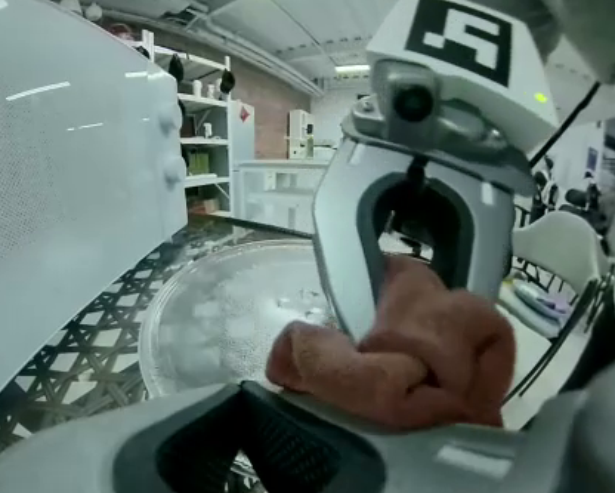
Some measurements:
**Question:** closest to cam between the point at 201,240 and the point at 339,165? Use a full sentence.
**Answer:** Of the point at 201,240 and the point at 339,165, the shallower in depth is the point at 339,165.

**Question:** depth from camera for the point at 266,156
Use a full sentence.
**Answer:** The point at 266,156 has a depth from the camera of 408.2 cm.

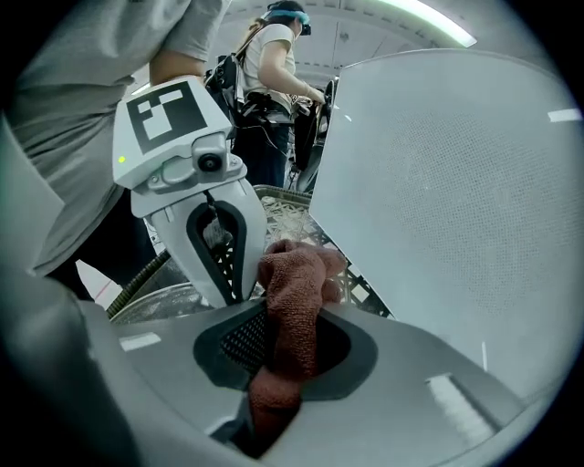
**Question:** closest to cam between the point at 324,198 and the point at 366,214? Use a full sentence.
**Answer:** Of the point at 324,198 and the point at 366,214, the shallower in depth is the point at 366,214.

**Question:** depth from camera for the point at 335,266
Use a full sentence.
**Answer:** The point at 335,266 has a depth from the camera of 10.6 cm.

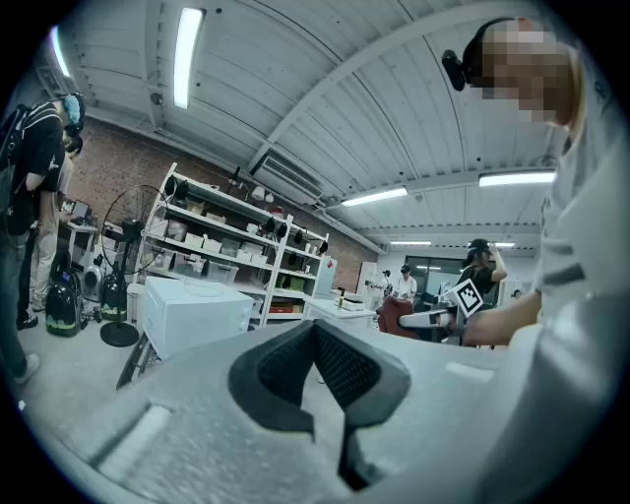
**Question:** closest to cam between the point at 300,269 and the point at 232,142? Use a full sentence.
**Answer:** Of the point at 300,269 and the point at 232,142, the shallower in depth is the point at 232,142.

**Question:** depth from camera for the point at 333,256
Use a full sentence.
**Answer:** The point at 333,256 has a depth from the camera of 419.9 cm.

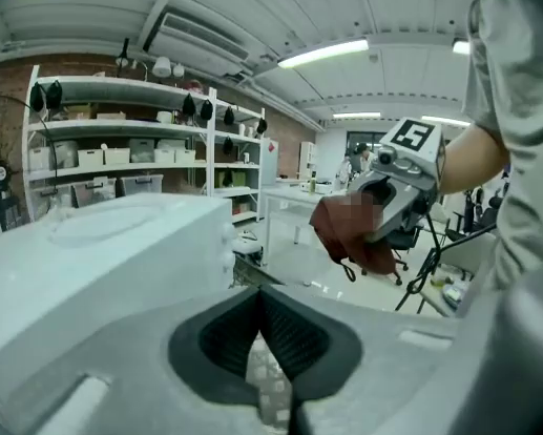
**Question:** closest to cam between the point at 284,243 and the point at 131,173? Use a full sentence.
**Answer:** Of the point at 284,243 and the point at 131,173, the shallower in depth is the point at 131,173.

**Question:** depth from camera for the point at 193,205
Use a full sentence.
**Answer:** The point at 193,205 has a depth from the camera of 29.4 cm.

